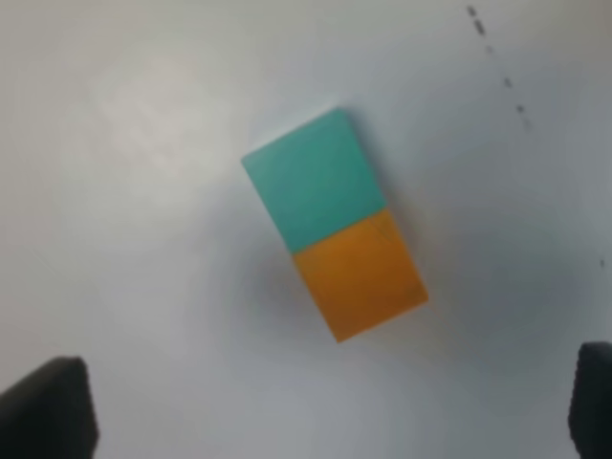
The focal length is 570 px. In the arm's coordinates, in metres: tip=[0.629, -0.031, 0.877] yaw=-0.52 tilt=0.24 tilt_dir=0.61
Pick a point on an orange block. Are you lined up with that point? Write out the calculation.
Orange block: at (361, 277)
Spot straight below the gripper: (282, 251)
Error right in the picture ≈ 0.028 m
Error up in the picture ≈ -0.004 m
Picture right, in the arm's axes = (cos(yaw), sin(yaw)) = (cos(-0.52), sin(-0.52)) = (0.868, -0.497)
Picture up, in the arm's axes = (-sin(yaw), cos(yaw)) = (0.497, 0.868)
Move = error right × picture right + error up × picture up = 0.028 × (0.868, -0.497) + (-0.004) × (0.497, 0.868) = (0.022, -0.017) m
Goal = tip + move = (0.629, -0.031) + (0.022, -0.017) = (0.651, -0.048) m
Distance to move = √(0.022² + (-0.017)²) = 0.028 m
Lined up (within 0.02 m)? 0.028 ≥ 0.02, so no
